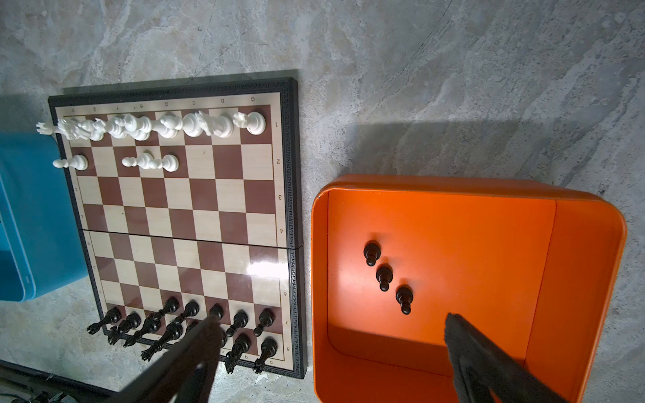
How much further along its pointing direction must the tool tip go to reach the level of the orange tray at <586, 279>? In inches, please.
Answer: ~1.7 in
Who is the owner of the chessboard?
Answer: The photo does not show who owns the chessboard.
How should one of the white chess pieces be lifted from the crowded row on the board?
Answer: Grip it gently and lift straight up, avoiding its neighbours.
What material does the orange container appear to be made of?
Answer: Smooth, rigid plastic
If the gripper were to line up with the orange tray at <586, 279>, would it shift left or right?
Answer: right
